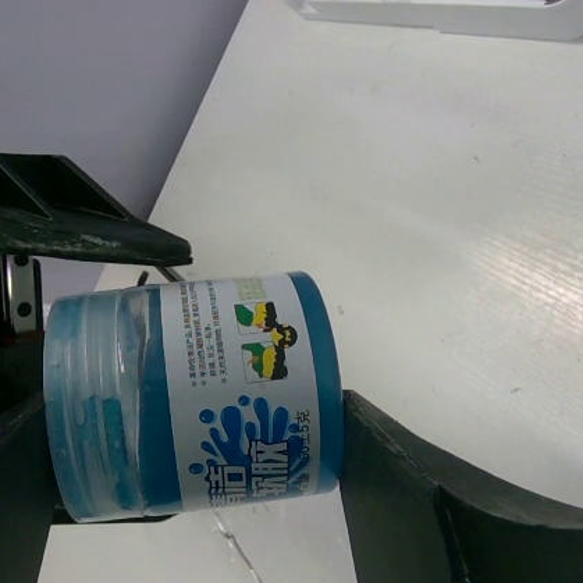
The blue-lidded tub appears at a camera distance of 12.5 cm.
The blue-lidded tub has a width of 6.8 cm.
